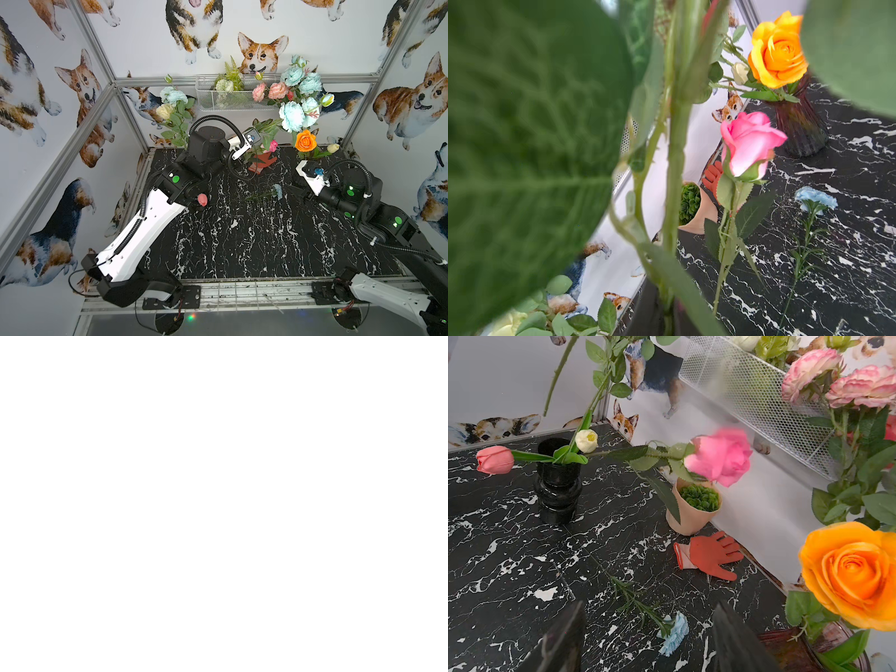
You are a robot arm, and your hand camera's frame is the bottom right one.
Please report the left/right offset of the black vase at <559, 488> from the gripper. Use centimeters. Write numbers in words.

Left: twenty centimetres.

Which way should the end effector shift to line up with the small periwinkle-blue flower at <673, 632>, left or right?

Right.

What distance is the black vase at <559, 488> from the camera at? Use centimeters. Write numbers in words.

Forty-seven centimetres.

